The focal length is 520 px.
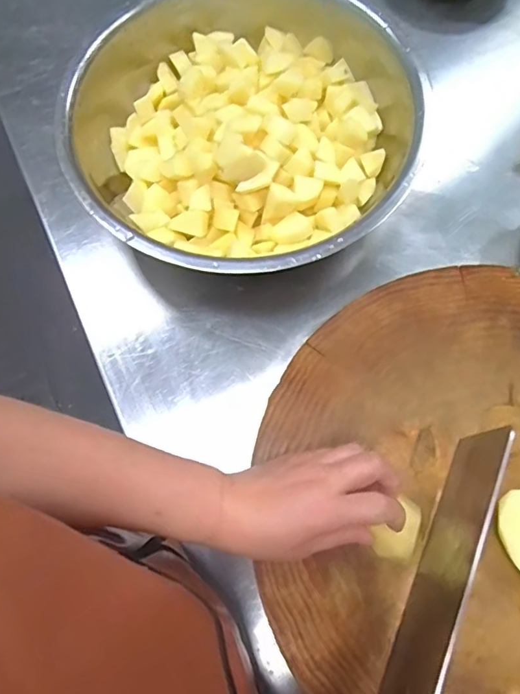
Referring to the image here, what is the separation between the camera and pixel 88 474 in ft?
1.058

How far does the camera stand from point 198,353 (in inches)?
22.00

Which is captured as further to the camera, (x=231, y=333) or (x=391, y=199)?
(x=231, y=333)

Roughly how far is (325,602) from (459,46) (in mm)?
706

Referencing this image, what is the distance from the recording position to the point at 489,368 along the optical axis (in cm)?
45.6

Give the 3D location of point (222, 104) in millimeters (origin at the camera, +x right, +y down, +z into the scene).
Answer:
(-43, -280, 581)

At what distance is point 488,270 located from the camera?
47.6cm

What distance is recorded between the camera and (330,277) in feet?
1.943

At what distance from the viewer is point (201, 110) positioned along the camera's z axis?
590 millimetres

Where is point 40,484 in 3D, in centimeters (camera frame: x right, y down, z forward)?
(-12.8, 8.0, 30.6)

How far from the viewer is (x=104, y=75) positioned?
640 millimetres

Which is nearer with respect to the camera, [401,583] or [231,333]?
[401,583]

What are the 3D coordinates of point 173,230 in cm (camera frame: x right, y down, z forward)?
(-9.5, -12.9, 56.3)

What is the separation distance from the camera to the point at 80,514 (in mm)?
320

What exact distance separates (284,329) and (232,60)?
331mm

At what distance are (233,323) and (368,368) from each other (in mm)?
178

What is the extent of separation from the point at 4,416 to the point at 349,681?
0.309 metres

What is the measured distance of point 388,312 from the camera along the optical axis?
0.470m

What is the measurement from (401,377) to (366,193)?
234 mm

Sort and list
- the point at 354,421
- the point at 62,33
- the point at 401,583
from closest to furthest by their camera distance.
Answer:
the point at 401,583, the point at 354,421, the point at 62,33

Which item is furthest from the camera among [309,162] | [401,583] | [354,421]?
[309,162]

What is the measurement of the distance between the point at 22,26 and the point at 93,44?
9.45 inches

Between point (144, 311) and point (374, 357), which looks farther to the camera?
point (144, 311)
